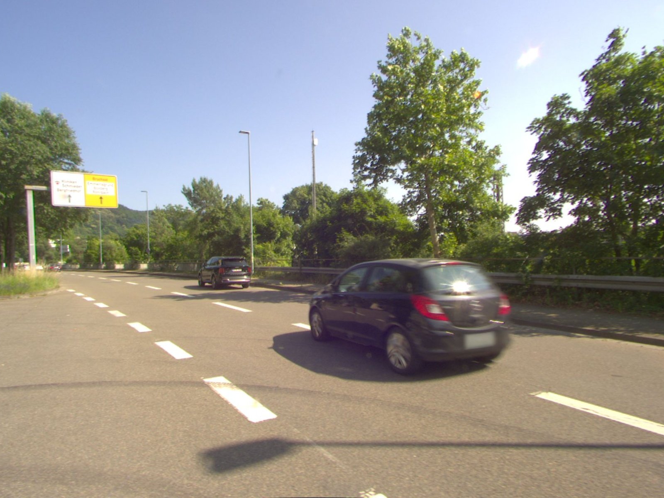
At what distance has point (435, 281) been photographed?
5.05 metres

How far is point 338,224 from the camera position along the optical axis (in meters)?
21.9

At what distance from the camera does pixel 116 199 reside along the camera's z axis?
95.4 feet

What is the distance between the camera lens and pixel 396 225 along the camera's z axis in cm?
2197

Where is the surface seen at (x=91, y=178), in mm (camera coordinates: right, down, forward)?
(-16889, -4772, 28081)

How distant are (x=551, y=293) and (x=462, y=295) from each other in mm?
8178

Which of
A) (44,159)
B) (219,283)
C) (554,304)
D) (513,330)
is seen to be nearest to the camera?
(513,330)

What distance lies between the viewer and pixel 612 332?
774 cm

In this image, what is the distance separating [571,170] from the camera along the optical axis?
34.4 feet

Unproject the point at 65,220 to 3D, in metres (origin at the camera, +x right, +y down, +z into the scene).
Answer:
(-20.96, -2.17, 31.26)

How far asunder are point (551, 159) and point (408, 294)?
8978 millimetres

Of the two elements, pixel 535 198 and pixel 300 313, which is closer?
pixel 300 313

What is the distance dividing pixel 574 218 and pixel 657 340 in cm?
786

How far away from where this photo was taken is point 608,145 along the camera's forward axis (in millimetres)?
10046

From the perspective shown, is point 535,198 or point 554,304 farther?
point 535,198

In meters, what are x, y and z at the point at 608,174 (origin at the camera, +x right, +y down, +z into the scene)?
(6.50, -1.68, 9.92)

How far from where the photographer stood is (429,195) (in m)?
17.2

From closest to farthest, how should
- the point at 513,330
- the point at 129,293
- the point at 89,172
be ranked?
the point at 513,330
the point at 129,293
the point at 89,172

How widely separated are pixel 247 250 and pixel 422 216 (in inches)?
639

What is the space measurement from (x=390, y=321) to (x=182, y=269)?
143 feet

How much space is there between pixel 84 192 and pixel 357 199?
19585mm

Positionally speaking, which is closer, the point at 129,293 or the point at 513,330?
the point at 513,330

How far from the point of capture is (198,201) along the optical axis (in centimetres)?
4208
